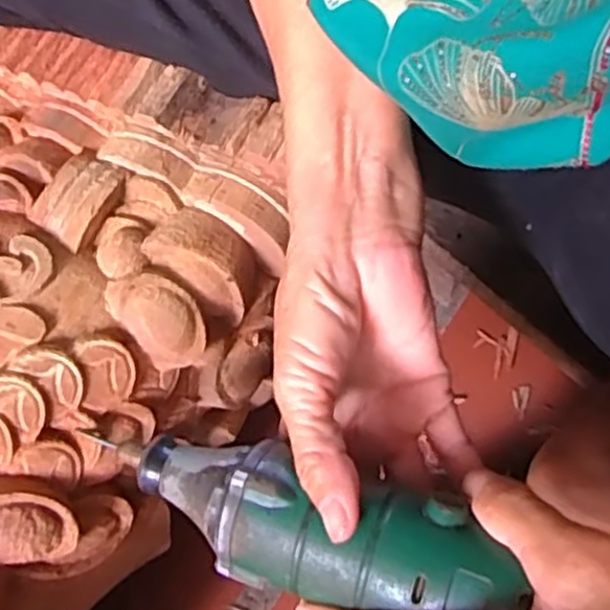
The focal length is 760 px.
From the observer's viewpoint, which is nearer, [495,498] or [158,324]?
[495,498]

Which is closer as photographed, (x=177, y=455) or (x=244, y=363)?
(x=177, y=455)

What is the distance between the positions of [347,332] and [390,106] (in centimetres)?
10.0

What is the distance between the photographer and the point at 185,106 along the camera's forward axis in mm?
389

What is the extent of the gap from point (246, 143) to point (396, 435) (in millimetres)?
157

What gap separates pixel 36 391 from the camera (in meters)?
0.338

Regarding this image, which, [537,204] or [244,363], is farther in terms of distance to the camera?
[244,363]

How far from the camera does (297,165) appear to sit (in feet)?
1.057

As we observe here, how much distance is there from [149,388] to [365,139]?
0.518 ft

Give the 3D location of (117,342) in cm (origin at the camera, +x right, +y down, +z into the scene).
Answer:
(-8.7, 1.7, 35.4)

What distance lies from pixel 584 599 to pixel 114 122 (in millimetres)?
301

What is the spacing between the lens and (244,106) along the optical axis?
1.289ft

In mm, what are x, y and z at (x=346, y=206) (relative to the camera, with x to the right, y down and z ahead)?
(17, -40, 311)

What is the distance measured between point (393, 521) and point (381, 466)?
0.051m

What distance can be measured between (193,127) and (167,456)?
0.549 ft

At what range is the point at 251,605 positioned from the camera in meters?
0.466

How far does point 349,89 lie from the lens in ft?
1.052

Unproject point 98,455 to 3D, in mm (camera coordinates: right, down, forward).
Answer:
(-96, 70, 357)

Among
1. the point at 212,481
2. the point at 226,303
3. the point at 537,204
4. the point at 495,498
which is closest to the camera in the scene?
the point at 495,498

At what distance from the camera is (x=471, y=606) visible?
264 mm

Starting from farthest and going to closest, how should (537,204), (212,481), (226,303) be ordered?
1. (226,303)
2. (537,204)
3. (212,481)

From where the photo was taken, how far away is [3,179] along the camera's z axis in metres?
0.371

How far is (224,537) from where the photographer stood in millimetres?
296
